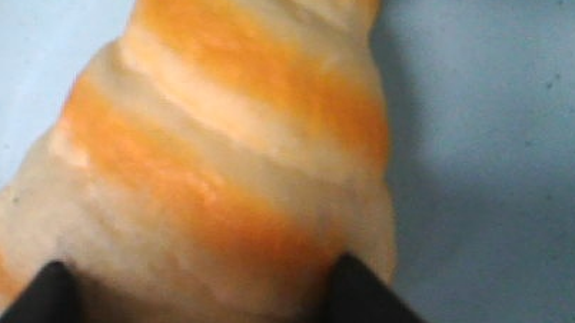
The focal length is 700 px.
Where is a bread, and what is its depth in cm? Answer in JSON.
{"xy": [202, 179], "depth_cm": 10.2}
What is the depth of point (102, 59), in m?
0.114
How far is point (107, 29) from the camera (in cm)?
14.8
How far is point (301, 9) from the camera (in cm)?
10.8
